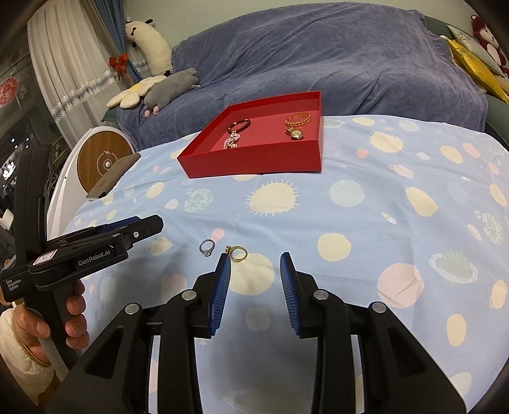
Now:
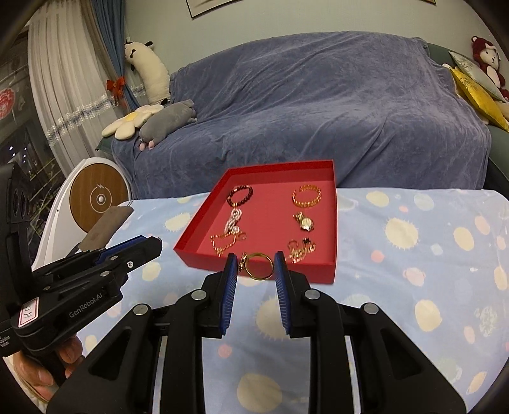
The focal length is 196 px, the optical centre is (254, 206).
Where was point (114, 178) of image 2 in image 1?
[120, 146]
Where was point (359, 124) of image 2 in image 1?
[353, 79]
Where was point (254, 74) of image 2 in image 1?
[254, 41]
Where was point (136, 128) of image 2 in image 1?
[140, 97]
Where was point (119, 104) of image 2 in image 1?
[123, 79]
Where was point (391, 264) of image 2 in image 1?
[377, 160]
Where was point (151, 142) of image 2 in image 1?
[156, 108]
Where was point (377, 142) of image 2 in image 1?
[371, 96]
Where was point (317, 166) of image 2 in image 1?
[307, 97]
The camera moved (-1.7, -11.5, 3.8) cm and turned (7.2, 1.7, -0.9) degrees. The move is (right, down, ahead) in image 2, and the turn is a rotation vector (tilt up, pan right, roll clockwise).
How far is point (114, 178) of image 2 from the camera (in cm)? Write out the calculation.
Same point in image 1: (120, 146)
Lens distortion: too large to triangulate
Estimated depth ≈ 101.5 cm
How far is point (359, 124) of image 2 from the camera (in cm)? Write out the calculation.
Same point in image 1: (353, 79)
Lens distortion: too large to triangulate
Estimated depth ≈ 64.1 cm
